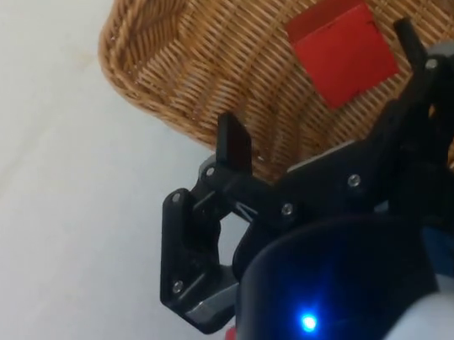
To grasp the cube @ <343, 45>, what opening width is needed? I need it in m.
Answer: approximately 0.048 m
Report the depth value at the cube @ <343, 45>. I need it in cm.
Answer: approximately 30.4 cm
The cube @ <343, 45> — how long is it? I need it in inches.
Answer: approximately 2.7 in
